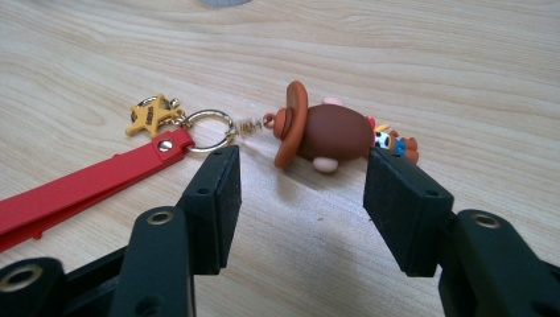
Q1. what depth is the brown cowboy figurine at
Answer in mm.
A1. 127 mm from the camera.

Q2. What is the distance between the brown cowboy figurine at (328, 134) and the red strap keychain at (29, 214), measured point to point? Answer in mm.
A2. Somewhere around 133 mm.

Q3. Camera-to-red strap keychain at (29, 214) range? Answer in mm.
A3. Depth: 122 mm.

